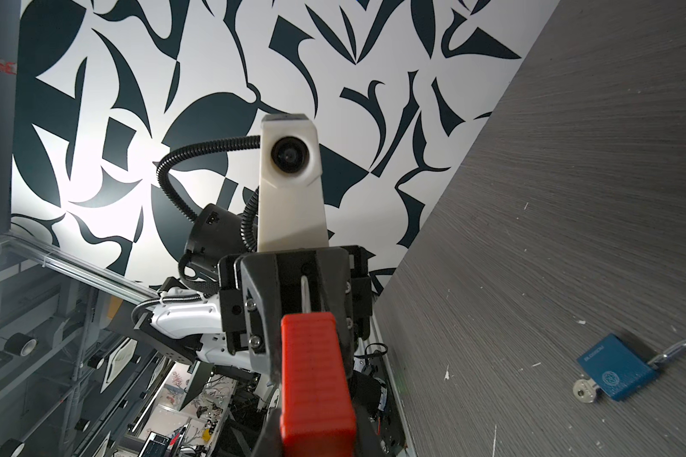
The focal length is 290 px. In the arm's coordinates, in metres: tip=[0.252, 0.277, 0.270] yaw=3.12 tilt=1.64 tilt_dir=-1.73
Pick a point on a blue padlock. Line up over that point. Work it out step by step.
Blue padlock: at (609, 363)
Spot straight below the gripper: below the image
Gap right in the image ≈ 0.052 m
Gap up in the image ≈ 0.118 m
Image right, in the arm's axes = (cos(yaw), sin(yaw)) = (cos(3.12), sin(3.12)) = (-1.000, 0.022)
Image up, in the arm's axes = (-sin(yaw), cos(yaw)) = (-0.022, -1.000)
Move = gap right · image right + gap up · image up = 0.052 · (-1.000, 0.022) + 0.118 · (-0.022, -1.000) = (-0.055, -0.117) m
Target = tip + move = (0.252, 0.277) + (-0.055, -0.117) = (0.197, 0.160) m
Length of the move = √((-0.055)² + (-0.117)²) = 0.129 m
Lined up before moving (within 0.02 m)? 0.129 ≥ 0.02, so no
